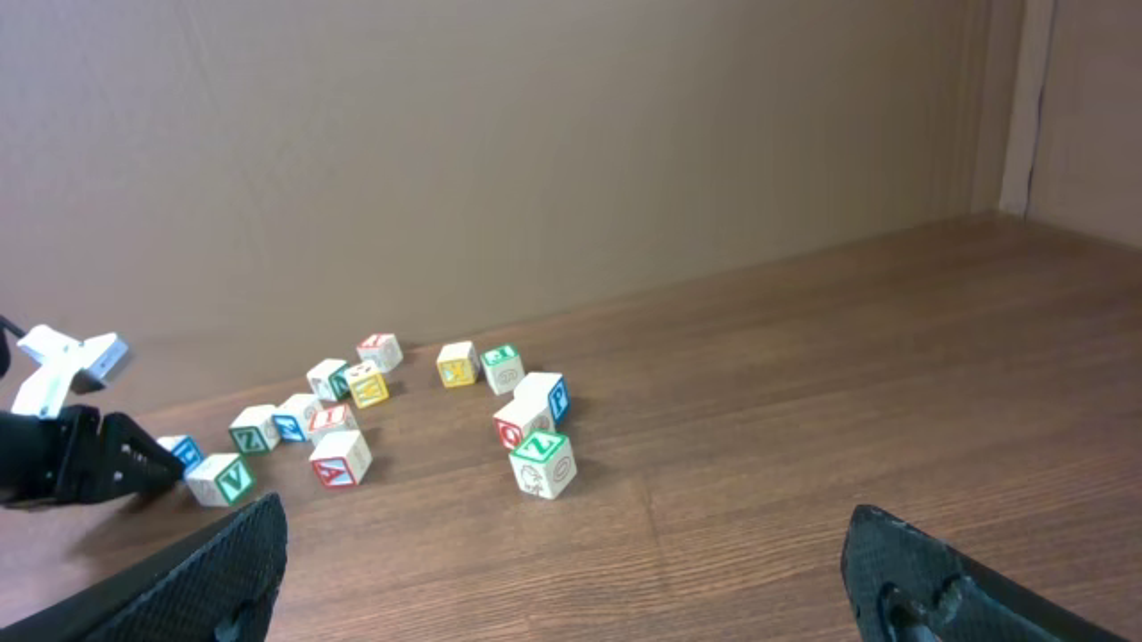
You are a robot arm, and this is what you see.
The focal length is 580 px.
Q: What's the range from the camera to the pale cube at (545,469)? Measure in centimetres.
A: 37.1 cm
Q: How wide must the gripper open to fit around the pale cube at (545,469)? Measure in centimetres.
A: 4.7 cm
